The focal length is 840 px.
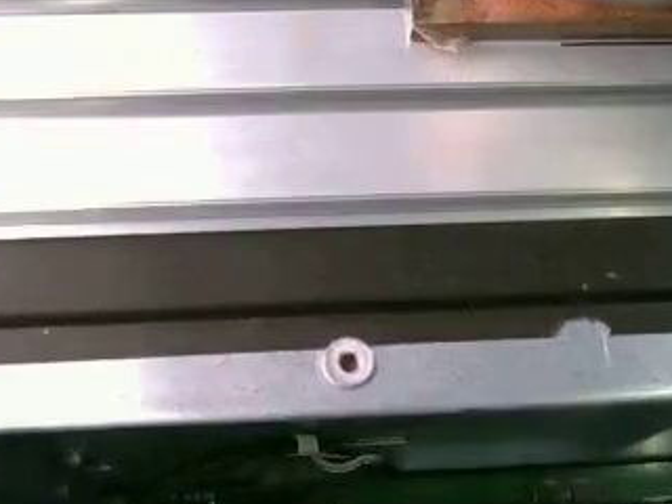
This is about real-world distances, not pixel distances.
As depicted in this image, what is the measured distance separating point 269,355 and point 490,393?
2.1cm

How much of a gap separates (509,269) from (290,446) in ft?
0.349

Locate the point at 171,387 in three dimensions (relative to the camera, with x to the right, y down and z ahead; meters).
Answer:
(-0.015, 0.013, 0.078)

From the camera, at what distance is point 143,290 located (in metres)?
0.081

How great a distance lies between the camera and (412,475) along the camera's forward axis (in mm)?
218

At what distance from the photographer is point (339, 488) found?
21.7 centimetres

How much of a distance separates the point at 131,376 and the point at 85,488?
0.102m

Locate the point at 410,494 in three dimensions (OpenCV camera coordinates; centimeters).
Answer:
(2.0, 6.5, 21.6)

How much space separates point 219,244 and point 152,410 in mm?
17

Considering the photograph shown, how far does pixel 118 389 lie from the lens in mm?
78

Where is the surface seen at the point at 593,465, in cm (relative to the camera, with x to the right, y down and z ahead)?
(6.9, 5.7, 21.6)

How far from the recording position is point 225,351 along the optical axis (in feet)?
0.260

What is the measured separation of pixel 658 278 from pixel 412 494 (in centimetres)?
15.0

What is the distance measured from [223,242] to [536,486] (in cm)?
16.2

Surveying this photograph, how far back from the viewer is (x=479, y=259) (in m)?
0.081

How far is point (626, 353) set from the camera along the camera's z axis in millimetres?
79

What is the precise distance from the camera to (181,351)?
7.9 cm

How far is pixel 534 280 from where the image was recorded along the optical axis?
8.0 centimetres
